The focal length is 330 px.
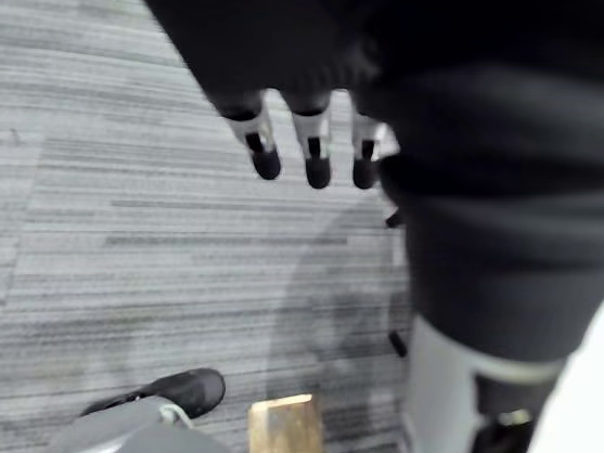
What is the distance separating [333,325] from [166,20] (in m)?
0.573

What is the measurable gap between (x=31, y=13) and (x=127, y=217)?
0.463 metres

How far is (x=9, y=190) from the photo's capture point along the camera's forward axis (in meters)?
0.551

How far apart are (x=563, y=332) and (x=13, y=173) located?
28.55 inches

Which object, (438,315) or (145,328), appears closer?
(438,315)

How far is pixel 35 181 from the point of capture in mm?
563

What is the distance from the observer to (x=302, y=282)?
60.1cm

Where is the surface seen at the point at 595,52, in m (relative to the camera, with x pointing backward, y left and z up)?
(-0.042, -0.040, 0.024)

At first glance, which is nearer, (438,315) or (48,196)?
(438,315)

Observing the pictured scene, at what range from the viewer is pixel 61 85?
0.626 metres

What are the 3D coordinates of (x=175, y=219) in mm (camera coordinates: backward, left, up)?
(-587, 220, 12)

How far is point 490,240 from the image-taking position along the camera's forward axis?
59 mm

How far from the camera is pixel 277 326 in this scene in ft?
1.860

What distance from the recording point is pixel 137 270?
0.548 meters

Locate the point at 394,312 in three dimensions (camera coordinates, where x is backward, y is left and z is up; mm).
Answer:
(-624, -180, -168)

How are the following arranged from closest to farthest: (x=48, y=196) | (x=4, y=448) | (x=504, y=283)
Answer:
1. (x=504, y=283)
2. (x=4, y=448)
3. (x=48, y=196)

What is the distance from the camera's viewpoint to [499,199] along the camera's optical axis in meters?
0.058

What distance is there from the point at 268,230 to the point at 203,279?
5.63 inches

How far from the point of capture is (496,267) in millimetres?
63

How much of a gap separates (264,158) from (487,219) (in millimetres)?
121

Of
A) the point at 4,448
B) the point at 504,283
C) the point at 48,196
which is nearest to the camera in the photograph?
the point at 504,283

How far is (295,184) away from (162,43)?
404 mm

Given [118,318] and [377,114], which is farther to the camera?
[118,318]
